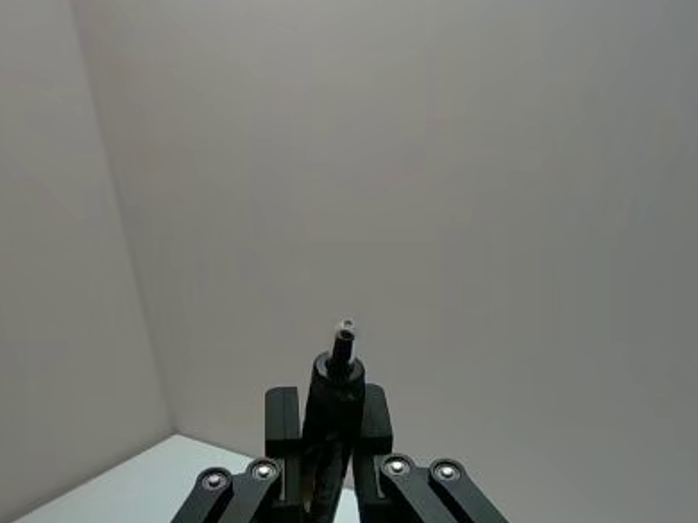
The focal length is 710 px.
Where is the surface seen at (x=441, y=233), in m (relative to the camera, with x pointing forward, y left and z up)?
(0.598, -0.077, 0.024)

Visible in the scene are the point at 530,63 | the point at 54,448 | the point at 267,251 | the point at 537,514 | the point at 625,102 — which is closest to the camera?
the point at 625,102

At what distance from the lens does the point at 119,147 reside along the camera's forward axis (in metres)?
0.885

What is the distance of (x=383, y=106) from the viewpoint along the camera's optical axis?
0.597 meters

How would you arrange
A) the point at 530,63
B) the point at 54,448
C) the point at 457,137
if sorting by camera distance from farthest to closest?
1. the point at 54,448
2. the point at 457,137
3. the point at 530,63

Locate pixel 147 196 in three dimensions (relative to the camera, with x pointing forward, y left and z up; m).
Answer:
(0.877, 0.255, 0.083)

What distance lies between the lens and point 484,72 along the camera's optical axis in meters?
0.528

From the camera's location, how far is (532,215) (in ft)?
1.765

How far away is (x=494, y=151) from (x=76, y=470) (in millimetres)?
682

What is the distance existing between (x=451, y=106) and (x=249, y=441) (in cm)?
51.3

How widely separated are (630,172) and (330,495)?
0.397 m

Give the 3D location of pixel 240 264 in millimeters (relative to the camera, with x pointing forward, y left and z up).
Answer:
(788, 122, -2)

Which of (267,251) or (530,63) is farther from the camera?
(267,251)

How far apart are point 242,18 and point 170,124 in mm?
179

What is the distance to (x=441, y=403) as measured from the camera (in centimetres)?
65.4

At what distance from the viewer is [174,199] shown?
838mm

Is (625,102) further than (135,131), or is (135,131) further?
(135,131)

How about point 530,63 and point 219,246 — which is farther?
point 219,246

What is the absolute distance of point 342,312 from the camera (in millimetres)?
704

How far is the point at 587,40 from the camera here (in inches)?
18.54

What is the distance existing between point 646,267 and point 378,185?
0.233 metres

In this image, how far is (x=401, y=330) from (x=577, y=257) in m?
0.191

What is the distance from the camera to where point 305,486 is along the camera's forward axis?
148 millimetres
